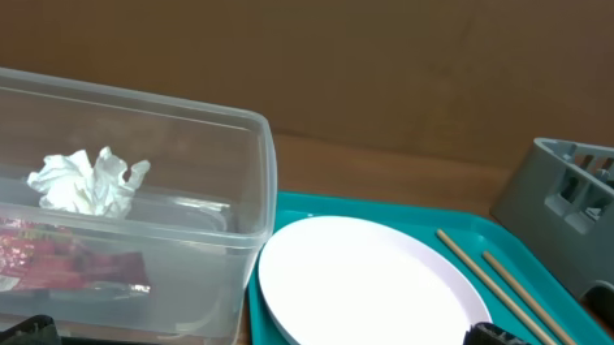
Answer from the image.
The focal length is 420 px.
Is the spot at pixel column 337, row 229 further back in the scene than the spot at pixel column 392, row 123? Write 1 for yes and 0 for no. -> 0
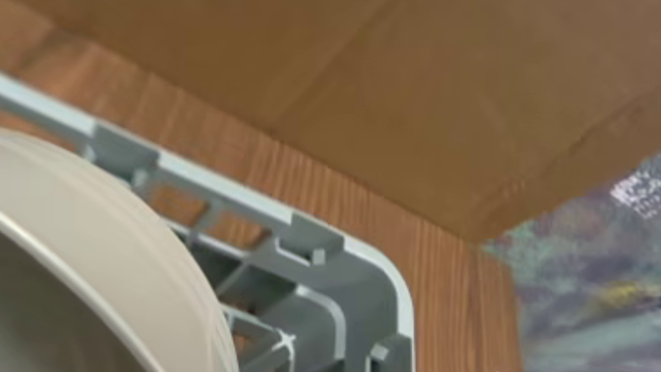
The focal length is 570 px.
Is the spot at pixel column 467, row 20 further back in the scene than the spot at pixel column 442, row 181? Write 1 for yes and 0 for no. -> 0
